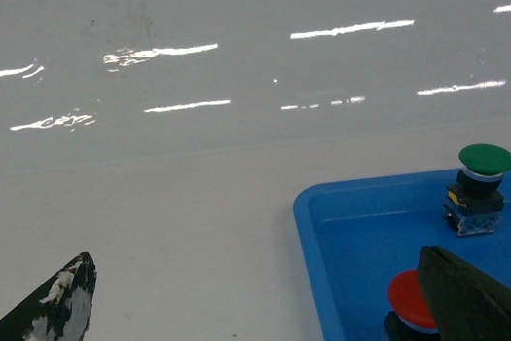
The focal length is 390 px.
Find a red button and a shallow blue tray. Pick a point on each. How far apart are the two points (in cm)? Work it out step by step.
Red button: pixel (409, 310), depth ≈ 21.0 cm
Shallow blue tray: pixel (364, 229), depth ≈ 36.5 cm
Offset across the image ≈ 3.8 cm
Depth offset = 36.5 − 21.0 = 15.5 cm
Distance = √(offset across the image² + depth offset²) = √(3.8² + 15.5²) = 16.0 cm
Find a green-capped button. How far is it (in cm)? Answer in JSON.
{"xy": [485, 159], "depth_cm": 30.9}
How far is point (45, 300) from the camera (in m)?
0.077
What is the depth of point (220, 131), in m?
0.531
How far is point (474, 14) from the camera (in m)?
0.486
